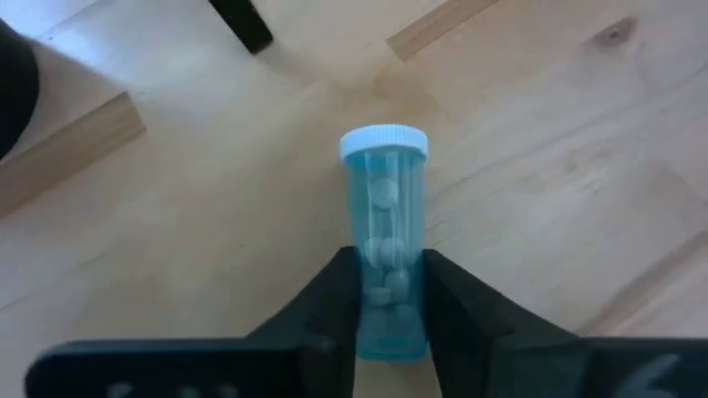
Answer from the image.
Prompt: If I'm looking through this camera, how far away is pixel <289, 156>?
Response: 5.1 in.

Prompt: Given 2.4 in, is pixel <58, 176> nearer the camera than that? Answer yes or no.
Response: No.

Prompt: Estimate how far from the lens pixel <379, 31> is.
Response: 5.4 in.

Prompt: depth of pixel <608, 142>
Response: 4.7 in.

Prompt: Camera distance of pixel <436, 223>?
Response: 4.6 in.

Prompt: Compute the norm of the vector from pixel <379, 31> to pixel <436, 223>.
Response: 3.0 in.

Prompt: i need the depth for pixel <564, 167>
Response: 4.6 in.

